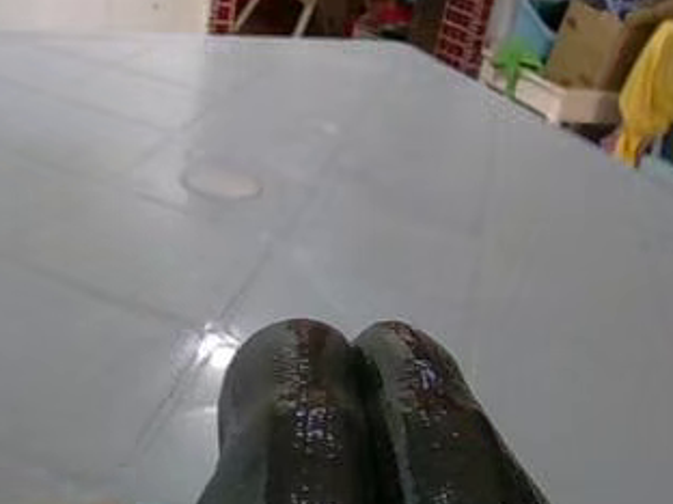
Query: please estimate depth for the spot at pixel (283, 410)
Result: 75 millimeters
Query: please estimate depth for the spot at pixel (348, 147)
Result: 675 millimeters
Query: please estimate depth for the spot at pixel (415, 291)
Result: 473 millimeters
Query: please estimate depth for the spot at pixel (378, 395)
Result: 80 millimeters
